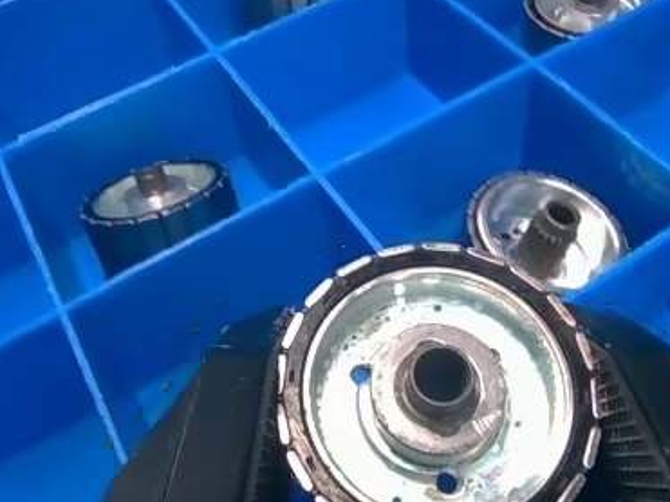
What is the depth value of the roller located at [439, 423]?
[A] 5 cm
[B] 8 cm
B
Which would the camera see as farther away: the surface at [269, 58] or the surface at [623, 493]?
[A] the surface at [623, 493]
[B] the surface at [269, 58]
B
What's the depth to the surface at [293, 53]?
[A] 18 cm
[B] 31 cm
A
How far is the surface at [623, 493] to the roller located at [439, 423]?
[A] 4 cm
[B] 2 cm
B
